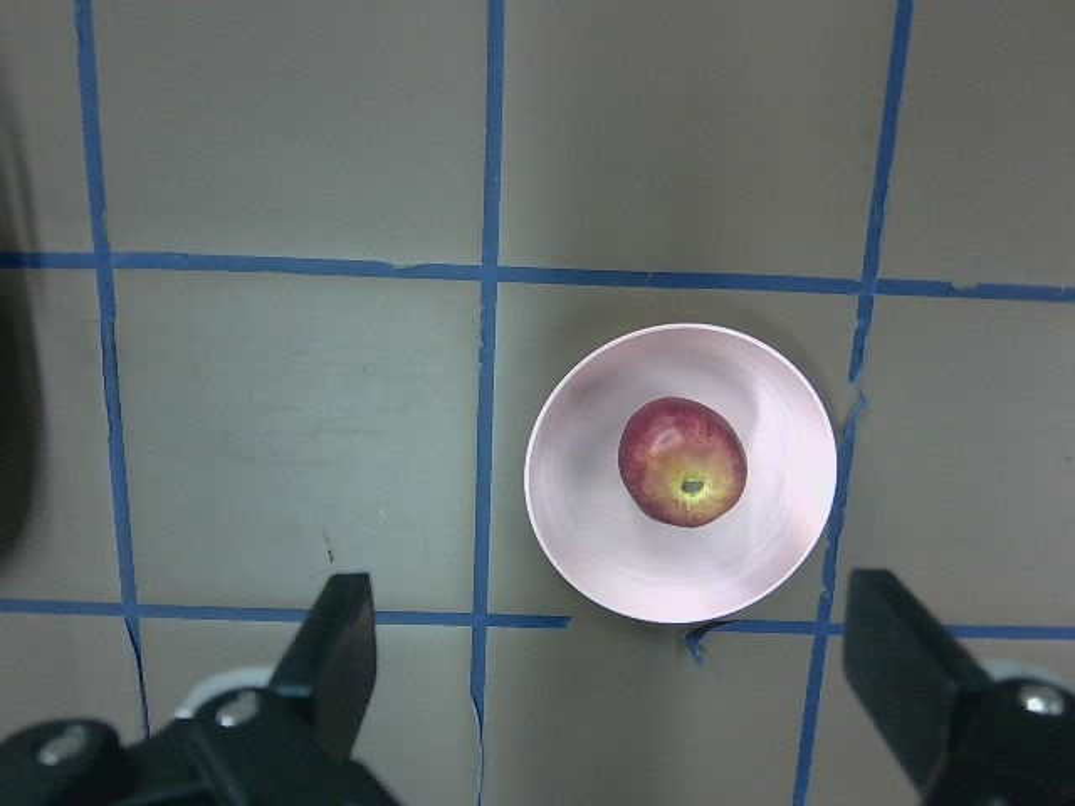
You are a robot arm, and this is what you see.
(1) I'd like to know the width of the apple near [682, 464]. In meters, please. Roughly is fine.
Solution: The apple near [682, 464]: about 0.07 m.
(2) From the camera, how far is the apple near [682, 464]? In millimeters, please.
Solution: Estimated at 437 mm.
